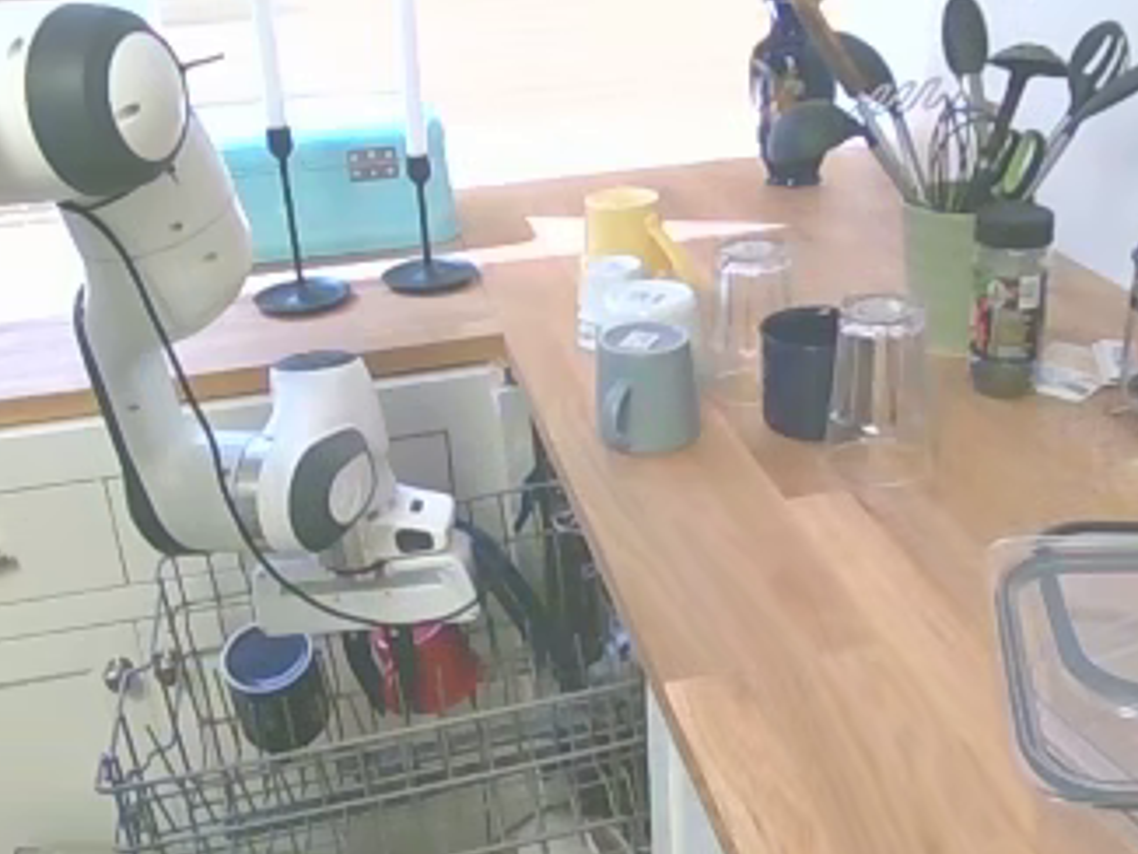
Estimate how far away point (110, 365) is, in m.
0.960
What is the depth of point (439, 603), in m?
1.180
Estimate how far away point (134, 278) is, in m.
0.884
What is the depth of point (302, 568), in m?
1.175
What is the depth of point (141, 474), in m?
1.024
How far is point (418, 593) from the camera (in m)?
1.177
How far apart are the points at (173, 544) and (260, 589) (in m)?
0.154
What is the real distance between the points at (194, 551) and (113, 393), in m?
0.148
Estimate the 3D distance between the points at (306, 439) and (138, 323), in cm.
16.7
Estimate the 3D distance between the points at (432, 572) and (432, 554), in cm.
2.6
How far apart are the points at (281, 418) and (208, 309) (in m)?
0.170
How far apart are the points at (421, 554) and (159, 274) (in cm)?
37.4
